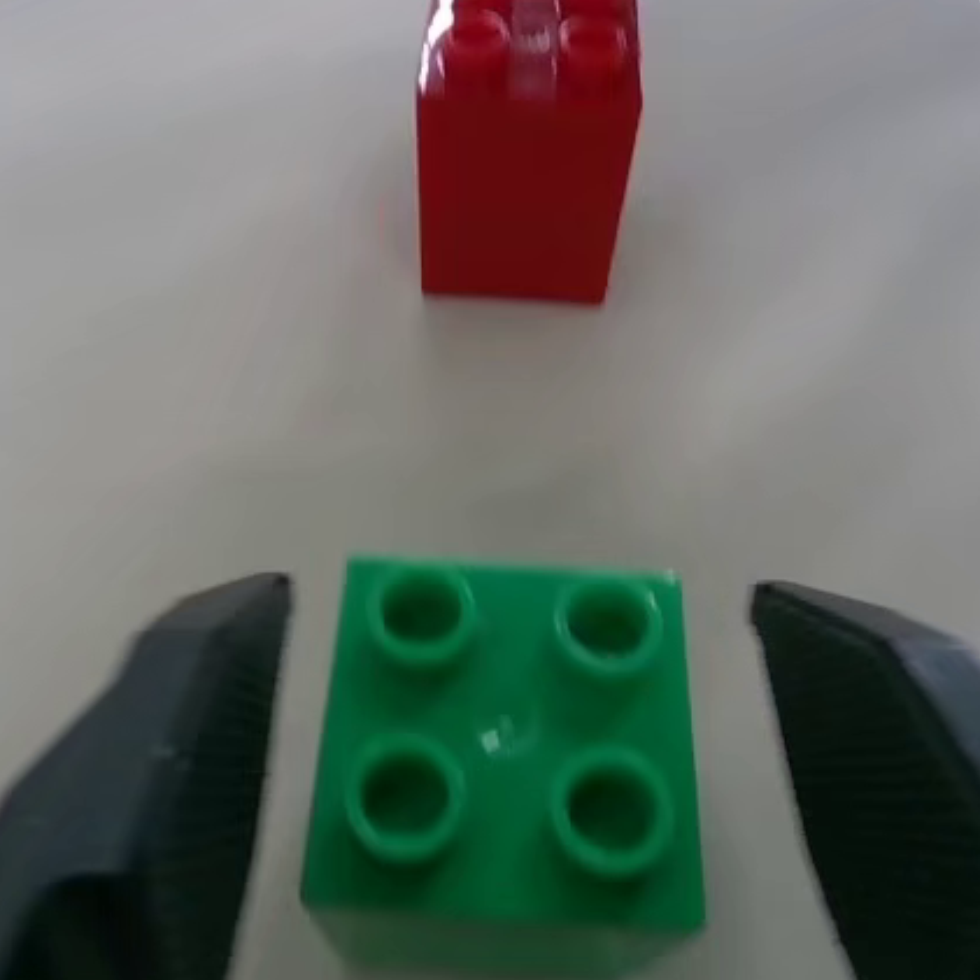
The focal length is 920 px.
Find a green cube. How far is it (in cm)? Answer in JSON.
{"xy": [506, 757], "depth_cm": 8.3}
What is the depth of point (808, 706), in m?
0.089
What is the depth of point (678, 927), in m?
0.076
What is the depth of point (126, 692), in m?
0.070
